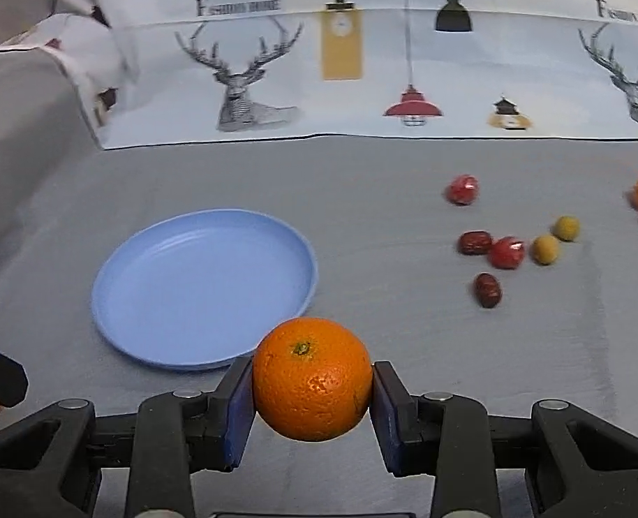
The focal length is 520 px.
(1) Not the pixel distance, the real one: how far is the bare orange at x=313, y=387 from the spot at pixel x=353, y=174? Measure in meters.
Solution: Roughly 0.497 m.
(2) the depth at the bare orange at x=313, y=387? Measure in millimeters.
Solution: Roughly 124 mm.
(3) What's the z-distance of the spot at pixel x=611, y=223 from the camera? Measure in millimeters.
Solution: Roughly 504 mm.
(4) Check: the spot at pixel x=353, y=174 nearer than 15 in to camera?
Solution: No.
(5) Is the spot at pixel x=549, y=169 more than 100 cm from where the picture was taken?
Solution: No.
